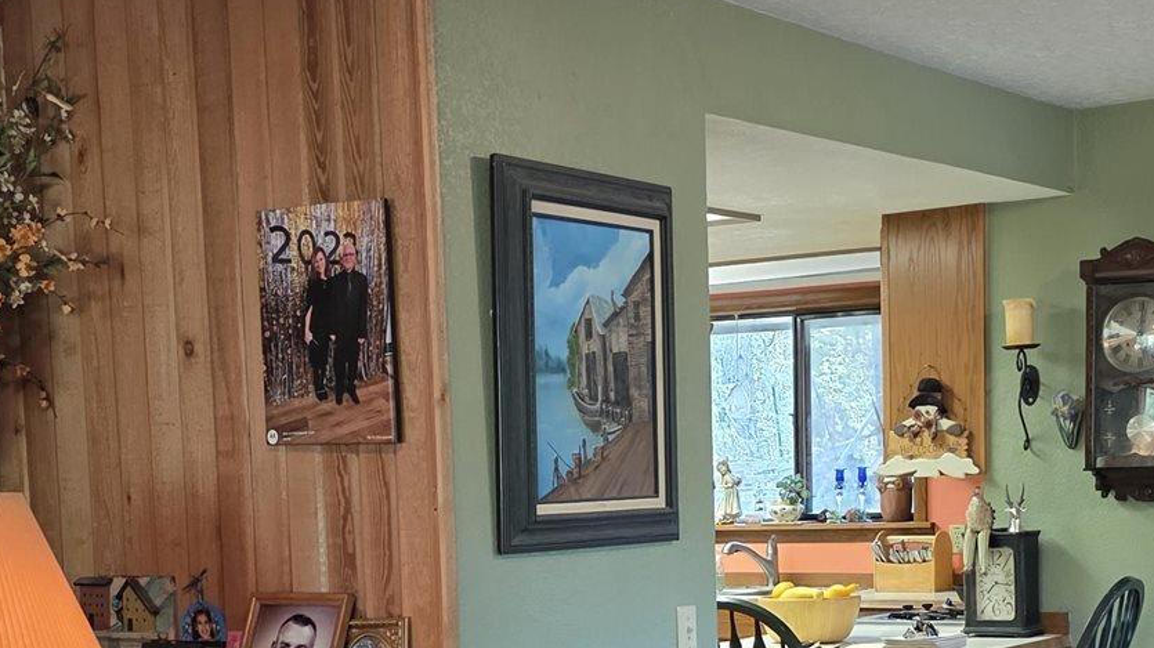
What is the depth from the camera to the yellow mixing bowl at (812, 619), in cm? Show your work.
Opposite edges: (763, 607), (858, 611)
True size across the line of sight ≈ 27.9 cm
Size in the image = √((858 - 763)² + (611 - 607)²) = 95 px
Focal length ≈ 2110 px
Distance = focal length × true size / size in the image = 2110 × 27.9 / 95 = 619.7 cm
